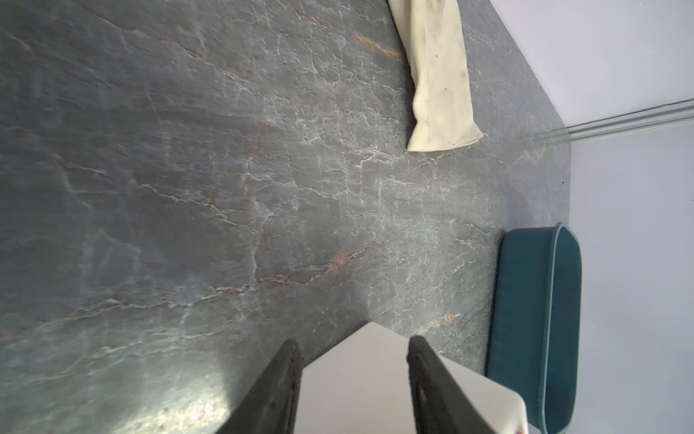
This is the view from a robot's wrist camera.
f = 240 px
The range from the camera to the surface at (412, 390) is 90 millimeters.
The surface at (109, 290) sits 108 millimeters from the camera.
The 3D distance between the surface at (580, 354) and the surface at (109, 290) comes to 838 millimeters.
